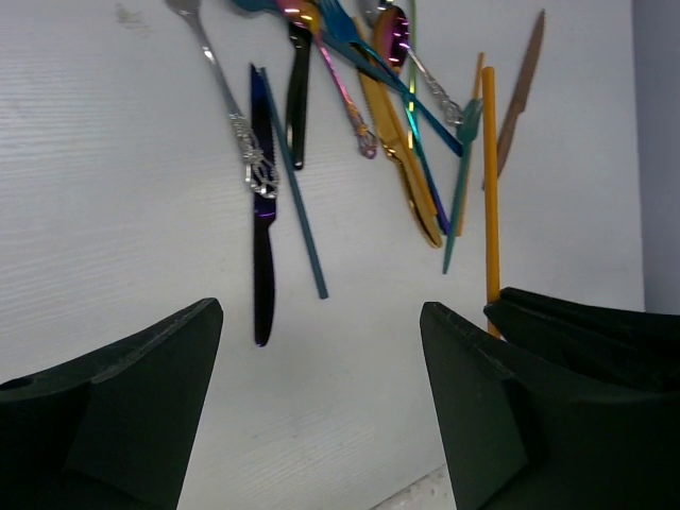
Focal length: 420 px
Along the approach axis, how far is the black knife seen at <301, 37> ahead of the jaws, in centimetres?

25.3 cm

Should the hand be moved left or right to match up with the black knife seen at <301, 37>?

left

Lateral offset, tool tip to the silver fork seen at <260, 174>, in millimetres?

left 52 mm

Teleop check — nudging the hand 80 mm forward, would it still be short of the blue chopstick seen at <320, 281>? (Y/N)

Y

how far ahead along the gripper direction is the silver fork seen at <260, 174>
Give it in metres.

0.166 m

